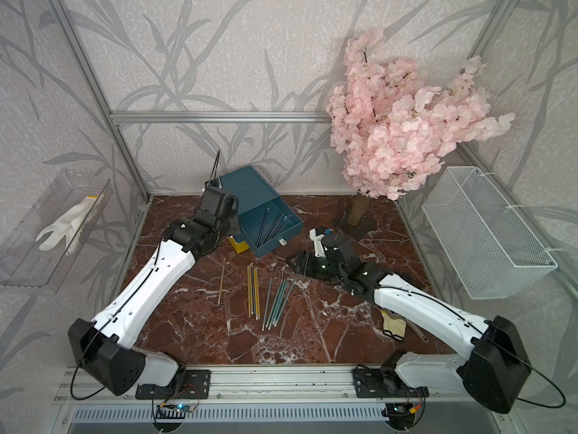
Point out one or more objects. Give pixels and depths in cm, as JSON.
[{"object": "teal pull-out drawer", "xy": [267, 225], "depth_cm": 92.5}, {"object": "pink artificial blossom tree", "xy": [392, 128], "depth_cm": 62.2}, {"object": "white work glove", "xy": [70, 225], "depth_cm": 64.8}, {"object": "white wire mesh basket", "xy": [496, 258], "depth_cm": 62.2}]
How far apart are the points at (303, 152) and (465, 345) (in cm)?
84.6
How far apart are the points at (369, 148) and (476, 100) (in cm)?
23.9
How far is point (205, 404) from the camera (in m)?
0.732
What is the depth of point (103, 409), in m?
0.715
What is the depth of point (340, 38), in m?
0.796
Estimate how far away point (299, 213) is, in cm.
116.7
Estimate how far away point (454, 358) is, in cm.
51.7
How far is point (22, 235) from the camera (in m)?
0.632
